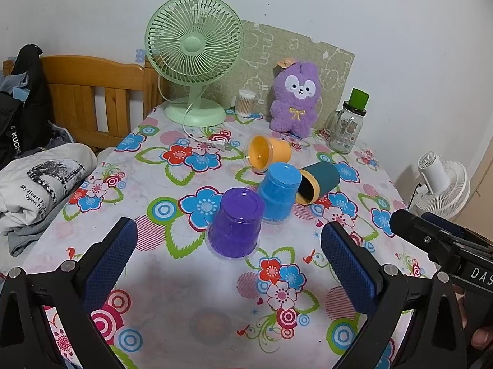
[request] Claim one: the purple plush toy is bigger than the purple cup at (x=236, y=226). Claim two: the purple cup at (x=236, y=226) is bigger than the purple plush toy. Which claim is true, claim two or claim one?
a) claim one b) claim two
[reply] a
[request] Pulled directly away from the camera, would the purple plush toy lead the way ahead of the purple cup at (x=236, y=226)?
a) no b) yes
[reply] b
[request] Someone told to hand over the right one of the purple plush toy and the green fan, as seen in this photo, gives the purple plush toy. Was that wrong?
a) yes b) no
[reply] b
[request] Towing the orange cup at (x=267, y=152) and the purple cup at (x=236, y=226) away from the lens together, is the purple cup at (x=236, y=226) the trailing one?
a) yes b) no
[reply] a
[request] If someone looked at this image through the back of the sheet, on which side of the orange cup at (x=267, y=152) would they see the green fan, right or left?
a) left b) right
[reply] b
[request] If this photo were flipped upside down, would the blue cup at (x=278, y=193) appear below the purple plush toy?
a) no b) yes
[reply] a
